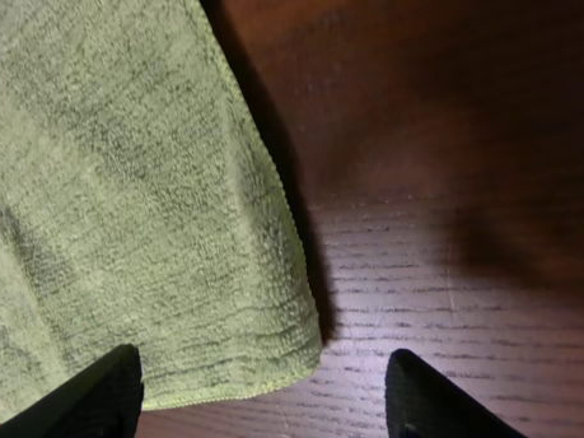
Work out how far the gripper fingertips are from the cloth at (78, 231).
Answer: Around 0.111 meters, I'd say.
